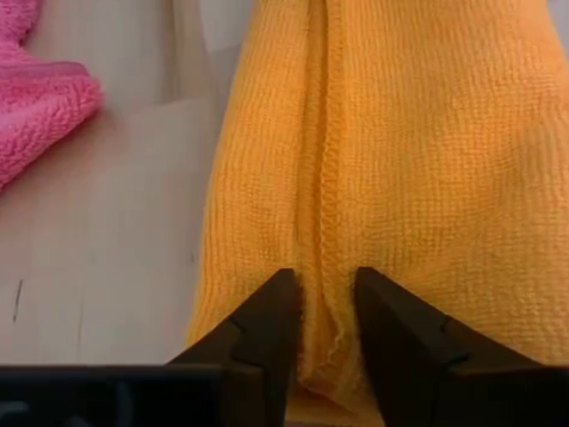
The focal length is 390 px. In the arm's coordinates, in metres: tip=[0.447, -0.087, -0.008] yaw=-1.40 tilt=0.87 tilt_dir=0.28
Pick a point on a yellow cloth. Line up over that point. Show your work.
Yellow cloth: pixel (407, 166)
Where the gripper would land: (333, 282)
Offset right in the picture: about 0.023 m
Offset up in the picture: about 0.033 m
Picture right, in the arm's axes = (cos(yaw), sin(yaw)) = (cos(-1.40), sin(-1.40)) = (0.170, -0.985)
Picture up, in the arm's axes = (-sin(yaw), cos(yaw)) = (0.985, 0.170)
Move = offset right * picture right + offset up * picture up = 0.023 * (0.170, -0.985) + 0.033 * (0.985, 0.170) = (0.036, -0.017) m
Goal = tip + move = (0.447, -0.087) + (0.036, -0.017) = (0.483, -0.104) m
Length of the move = sqrt(0.036^2 + (-0.017)^2) = 0.040 m
Already lined up (within 0.02 m)? 0.040 >= 0.02, so no
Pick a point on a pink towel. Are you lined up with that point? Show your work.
Pink towel: pixel (1, 103)
Where the gripper would land: (333, 282)
Offset right in the picture: about -0.123 m
Offset up in the picture: about 0.071 m
Picture right, in the arm's axes = (cos(yaw), sin(yaw)) = (cos(-1.40), sin(-1.40)) = (0.170, -0.985)
Picture up, in the arm's axes = (-sin(yaw), cos(yaw)) = (0.985, 0.170)
Move = offset right * picture right + offset up * picture up = -0.123 * (0.170, -0.985) + 0.071 * (0.985, 0.170) = (0.049, 0.133) m
Goal = tip + move = (0.447, -0.087) + (0.049, 0.133) = (0.496, 0.046) m
Length of the move = sqrt(0.049^2 + 0.133^2) = 0.142 m
Lined up (within 0.02 m)? 0.142 >= 0.02, so no
